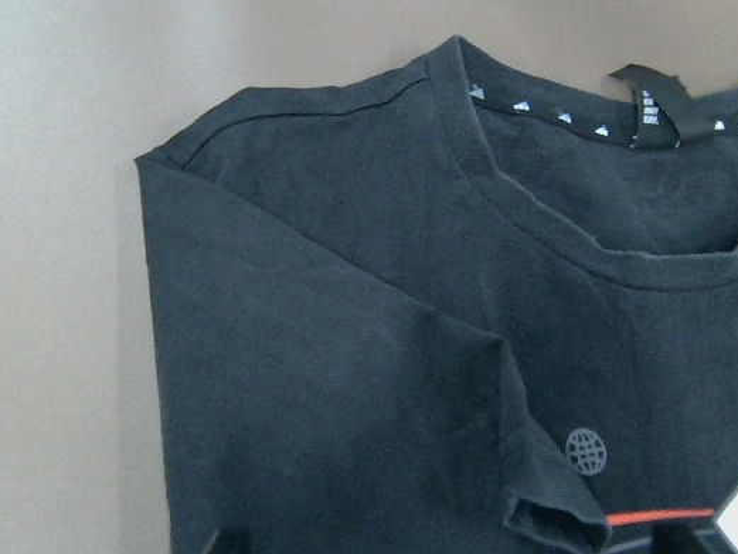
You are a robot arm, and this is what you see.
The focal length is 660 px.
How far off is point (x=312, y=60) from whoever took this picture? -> About 28.8 centimetres
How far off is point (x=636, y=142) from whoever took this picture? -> About 32.1 centimetres
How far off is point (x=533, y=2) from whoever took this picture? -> About 32.6 centimetres
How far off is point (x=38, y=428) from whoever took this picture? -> About 21.3 centimetres
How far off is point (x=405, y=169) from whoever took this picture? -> About 28.6 centimetres
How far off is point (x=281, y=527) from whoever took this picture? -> About 23.4 centimetres
